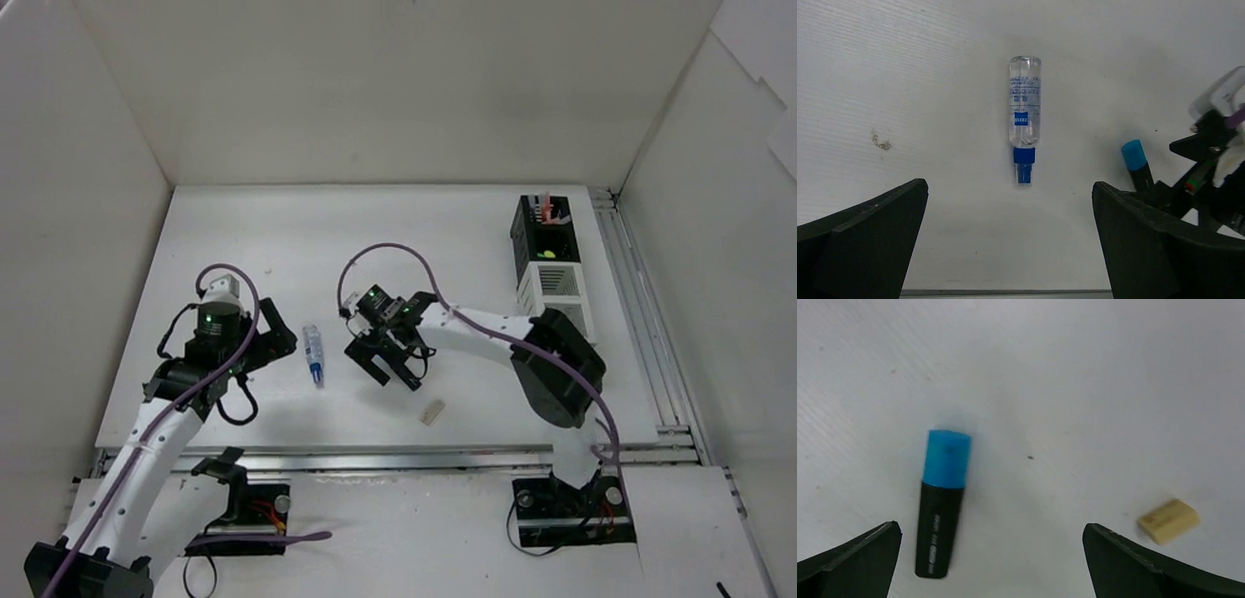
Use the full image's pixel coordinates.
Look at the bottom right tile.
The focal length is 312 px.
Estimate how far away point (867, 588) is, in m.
0.114
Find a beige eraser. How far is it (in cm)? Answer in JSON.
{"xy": [1167, 520], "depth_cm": 21.3}
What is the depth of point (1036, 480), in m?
0.210
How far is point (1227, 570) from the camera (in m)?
0.256
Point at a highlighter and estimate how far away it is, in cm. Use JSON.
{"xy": [941, 505], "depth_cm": 19.5}
